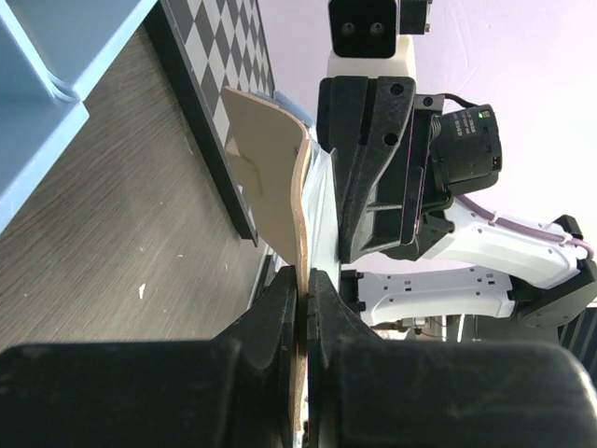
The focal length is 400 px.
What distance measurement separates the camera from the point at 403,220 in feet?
0.82

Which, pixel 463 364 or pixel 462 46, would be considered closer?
pixel 463 364

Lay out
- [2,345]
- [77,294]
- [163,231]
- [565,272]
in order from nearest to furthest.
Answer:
1. [2,345]
2. [77,294]
3. [163,231]
4. [565,272]

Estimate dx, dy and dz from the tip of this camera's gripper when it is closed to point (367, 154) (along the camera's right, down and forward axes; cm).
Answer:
(3.8, -5.7, 7.1)

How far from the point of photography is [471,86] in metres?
0.69

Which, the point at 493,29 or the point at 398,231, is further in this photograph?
the point at 493,29

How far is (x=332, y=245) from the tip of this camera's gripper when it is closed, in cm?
3.1

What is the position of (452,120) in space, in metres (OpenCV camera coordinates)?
(0.122, -0.081, 0.315)

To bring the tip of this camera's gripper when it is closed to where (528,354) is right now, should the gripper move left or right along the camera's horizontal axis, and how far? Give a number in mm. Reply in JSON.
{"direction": "right", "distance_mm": 19}

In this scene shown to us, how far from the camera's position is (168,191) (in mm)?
313

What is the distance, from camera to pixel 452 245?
1.303ft

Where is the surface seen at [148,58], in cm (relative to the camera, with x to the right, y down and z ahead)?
(-10.7, -11.9, 29.0)

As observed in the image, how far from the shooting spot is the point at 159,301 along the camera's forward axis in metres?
0.29

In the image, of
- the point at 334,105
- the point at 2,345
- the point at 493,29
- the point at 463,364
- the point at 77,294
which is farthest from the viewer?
the point at 493,29

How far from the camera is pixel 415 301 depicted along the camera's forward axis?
0.52 m

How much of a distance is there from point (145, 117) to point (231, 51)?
7.32 inches

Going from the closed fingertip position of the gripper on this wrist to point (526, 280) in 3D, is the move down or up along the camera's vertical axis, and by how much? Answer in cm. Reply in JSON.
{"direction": "down", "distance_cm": 4.6}

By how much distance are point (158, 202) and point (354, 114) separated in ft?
0.51

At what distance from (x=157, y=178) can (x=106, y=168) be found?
0.204 feet

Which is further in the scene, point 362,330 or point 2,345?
point 2,345

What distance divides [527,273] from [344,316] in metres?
0.42

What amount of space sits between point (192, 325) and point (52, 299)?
172 millimetres

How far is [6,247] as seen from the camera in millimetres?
164

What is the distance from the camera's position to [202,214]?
1.257 ft

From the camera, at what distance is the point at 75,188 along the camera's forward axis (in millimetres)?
206

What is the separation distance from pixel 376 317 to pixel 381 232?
12.40 inches

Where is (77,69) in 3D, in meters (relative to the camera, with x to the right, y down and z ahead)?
(-0.052, -0.036, 0.096)
